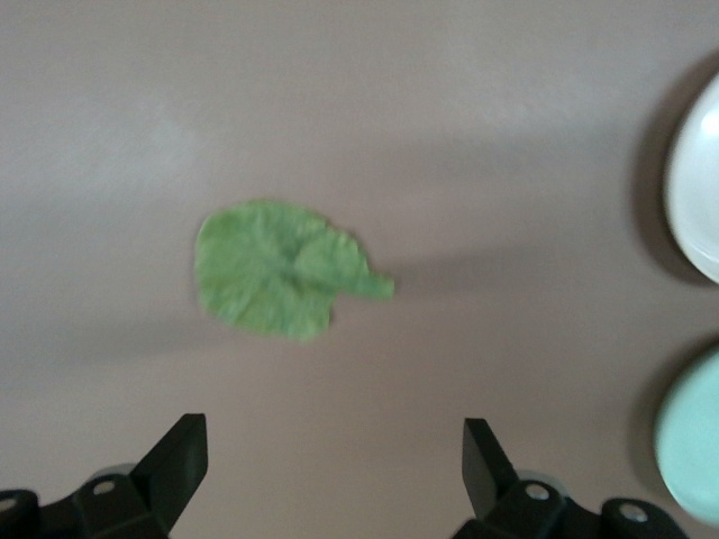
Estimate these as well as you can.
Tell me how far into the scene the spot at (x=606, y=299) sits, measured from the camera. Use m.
0.368 m
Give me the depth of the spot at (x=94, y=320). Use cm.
32.7 cm
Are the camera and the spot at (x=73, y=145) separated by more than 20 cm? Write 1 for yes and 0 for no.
1
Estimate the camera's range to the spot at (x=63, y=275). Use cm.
31.6 cm
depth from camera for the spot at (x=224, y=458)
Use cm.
36.9 cm
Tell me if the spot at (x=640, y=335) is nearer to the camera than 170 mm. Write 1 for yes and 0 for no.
0
